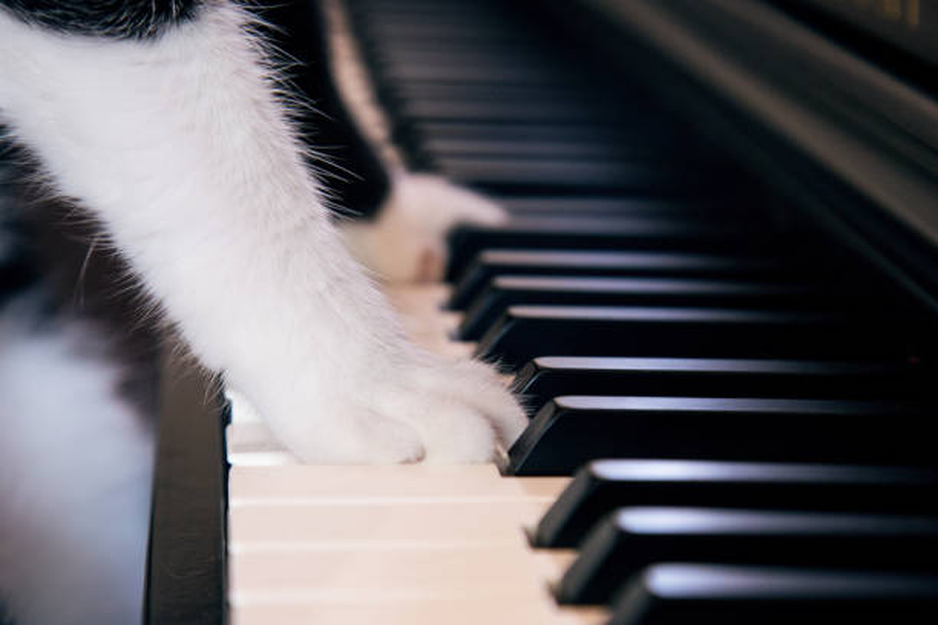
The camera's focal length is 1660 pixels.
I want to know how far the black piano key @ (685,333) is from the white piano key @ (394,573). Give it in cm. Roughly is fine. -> Approximately 10 centimetres.
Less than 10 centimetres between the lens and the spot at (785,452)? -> No.
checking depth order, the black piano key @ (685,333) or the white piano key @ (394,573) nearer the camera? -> The white piano key.
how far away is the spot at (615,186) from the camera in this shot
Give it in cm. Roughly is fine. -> Approximately 43 centimetres.
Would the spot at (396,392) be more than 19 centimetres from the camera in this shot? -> Yes.
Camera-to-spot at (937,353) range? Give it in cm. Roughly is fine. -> Approximately 32 centimetres.
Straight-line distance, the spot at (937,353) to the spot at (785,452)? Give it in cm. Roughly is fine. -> Approximately 5 centimetres.
